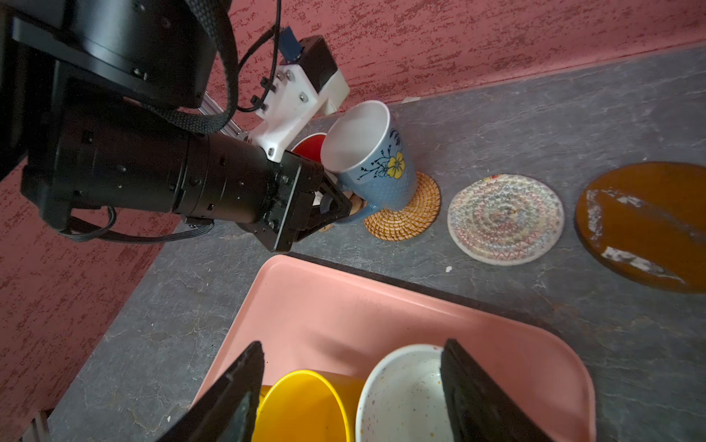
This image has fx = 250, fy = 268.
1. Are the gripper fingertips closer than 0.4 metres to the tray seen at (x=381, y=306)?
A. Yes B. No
A
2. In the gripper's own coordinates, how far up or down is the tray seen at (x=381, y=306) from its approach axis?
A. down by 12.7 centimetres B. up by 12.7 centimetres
A
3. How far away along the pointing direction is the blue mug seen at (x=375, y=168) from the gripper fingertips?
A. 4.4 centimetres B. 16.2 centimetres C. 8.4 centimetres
B
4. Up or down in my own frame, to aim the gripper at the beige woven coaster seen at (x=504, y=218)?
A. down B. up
A
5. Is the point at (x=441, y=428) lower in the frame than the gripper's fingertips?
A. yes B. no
A
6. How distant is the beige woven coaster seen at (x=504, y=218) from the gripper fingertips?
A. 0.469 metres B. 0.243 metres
B
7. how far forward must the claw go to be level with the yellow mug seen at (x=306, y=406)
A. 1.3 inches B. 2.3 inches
B
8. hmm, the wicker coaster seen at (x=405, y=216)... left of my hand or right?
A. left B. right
B
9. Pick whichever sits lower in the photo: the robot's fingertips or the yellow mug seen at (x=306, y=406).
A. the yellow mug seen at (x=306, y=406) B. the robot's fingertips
A
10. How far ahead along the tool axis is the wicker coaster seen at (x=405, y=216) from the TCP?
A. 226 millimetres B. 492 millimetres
A
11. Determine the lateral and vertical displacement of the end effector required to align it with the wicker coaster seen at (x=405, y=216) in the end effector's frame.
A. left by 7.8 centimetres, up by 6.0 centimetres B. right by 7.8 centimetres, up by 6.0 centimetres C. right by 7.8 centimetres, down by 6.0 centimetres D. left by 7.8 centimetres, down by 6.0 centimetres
C
